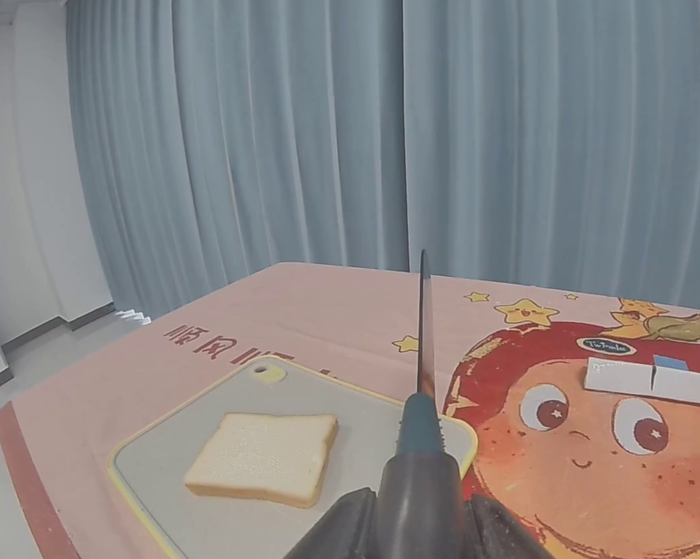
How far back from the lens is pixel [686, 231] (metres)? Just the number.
0.635
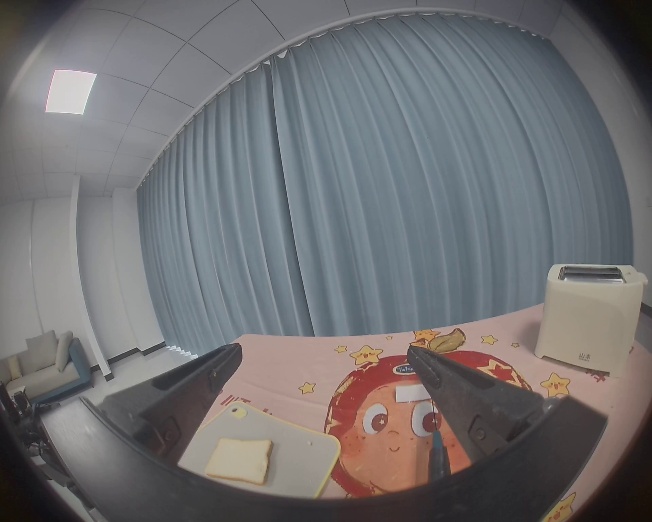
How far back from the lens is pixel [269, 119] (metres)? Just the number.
1.037
